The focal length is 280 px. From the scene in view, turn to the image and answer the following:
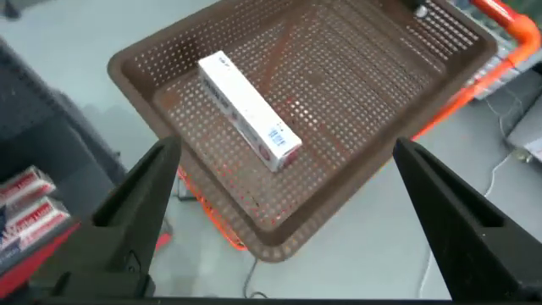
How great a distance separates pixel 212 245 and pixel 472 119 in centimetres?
162.5

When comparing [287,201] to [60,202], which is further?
[60,202]

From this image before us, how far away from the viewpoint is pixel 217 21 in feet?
1.542

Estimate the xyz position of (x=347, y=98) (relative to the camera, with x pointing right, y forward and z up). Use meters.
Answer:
(0.140, 0.498, 0.100)

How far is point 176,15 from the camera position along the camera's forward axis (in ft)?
5.347

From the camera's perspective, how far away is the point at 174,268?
1.076 metres

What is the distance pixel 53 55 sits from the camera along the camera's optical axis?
4.680 feet

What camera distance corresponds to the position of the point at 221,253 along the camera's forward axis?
1116 mm

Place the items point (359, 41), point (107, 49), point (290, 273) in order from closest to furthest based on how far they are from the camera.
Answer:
point (359, 41) < point (290, 273) < point (107, 49)

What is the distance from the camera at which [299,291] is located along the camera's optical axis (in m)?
1.118

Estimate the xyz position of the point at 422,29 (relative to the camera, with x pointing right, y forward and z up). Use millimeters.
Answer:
(286, 519, 236)

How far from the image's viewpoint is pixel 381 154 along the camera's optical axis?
386mm

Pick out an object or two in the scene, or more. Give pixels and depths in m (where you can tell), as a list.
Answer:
- white toothpaste box [248, 110]: 0.404 m
- brown mesh basket [356, 110]

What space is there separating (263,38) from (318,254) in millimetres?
951

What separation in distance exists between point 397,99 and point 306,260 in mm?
856

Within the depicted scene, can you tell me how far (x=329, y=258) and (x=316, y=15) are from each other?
38.21 inches

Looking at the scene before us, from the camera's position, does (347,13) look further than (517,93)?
No

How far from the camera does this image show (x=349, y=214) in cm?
127.4
